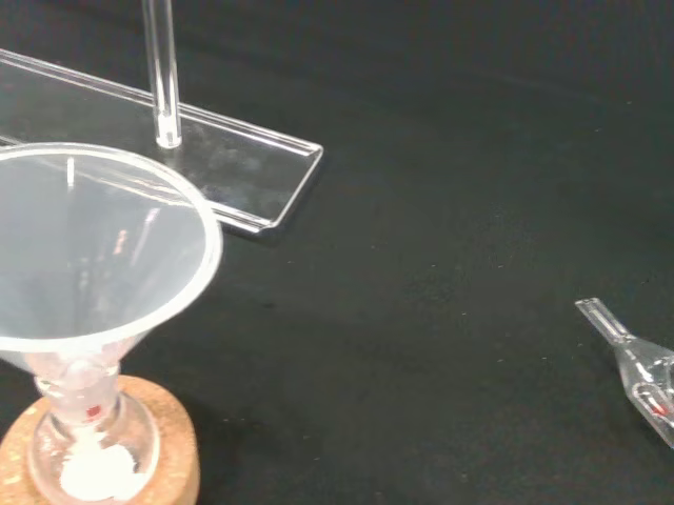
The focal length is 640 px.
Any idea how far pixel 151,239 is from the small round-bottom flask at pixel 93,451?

roughly 95 mm

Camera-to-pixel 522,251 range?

Approximately 431 mm.

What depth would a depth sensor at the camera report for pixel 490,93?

It's roughly 571 mm from the lens.

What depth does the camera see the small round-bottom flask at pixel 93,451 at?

251 mm from the camera.

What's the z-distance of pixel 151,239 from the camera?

216 mm from the camera.

